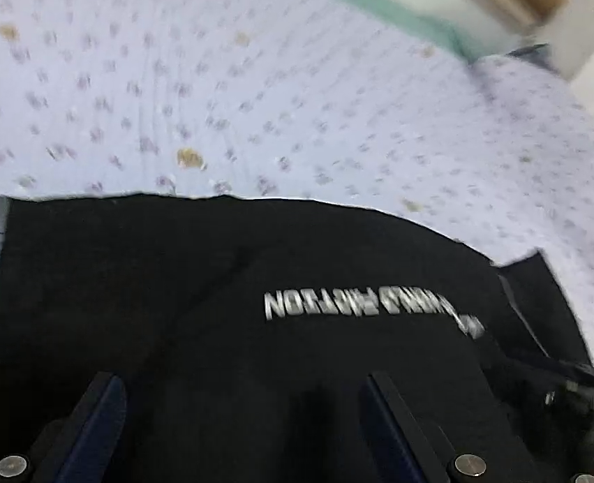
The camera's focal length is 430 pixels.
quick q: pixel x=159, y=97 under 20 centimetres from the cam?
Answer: No
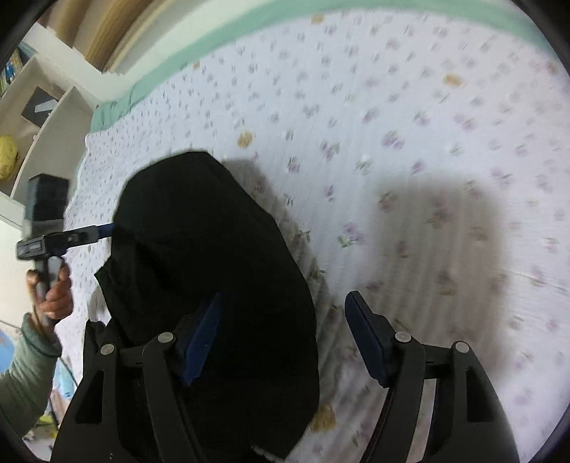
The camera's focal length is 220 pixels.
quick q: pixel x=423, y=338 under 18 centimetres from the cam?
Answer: Yes
